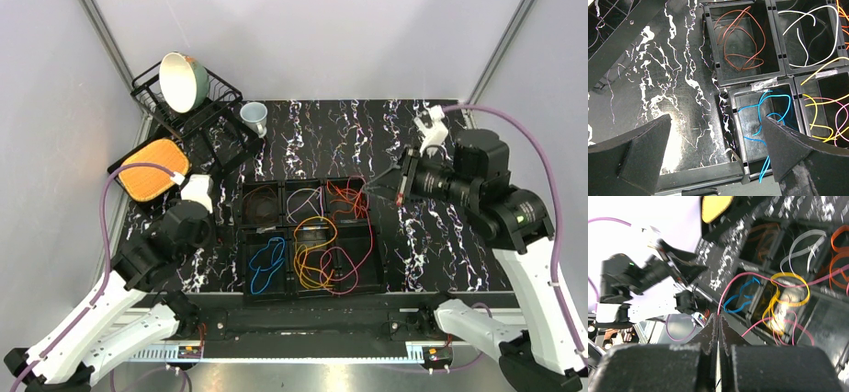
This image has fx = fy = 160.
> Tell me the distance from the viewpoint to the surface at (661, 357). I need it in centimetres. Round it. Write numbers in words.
Three centimetres.
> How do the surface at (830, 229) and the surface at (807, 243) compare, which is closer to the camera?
The surface at (830, 229).
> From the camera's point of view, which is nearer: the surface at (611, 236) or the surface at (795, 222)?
The surface at (795, 222).
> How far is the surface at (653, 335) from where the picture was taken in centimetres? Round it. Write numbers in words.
One hundred three centimetres.
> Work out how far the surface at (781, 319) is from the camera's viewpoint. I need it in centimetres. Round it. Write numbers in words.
Forty-eight centimetres.
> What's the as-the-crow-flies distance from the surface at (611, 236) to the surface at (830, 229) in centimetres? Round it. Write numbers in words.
Seventy-six centimetres.
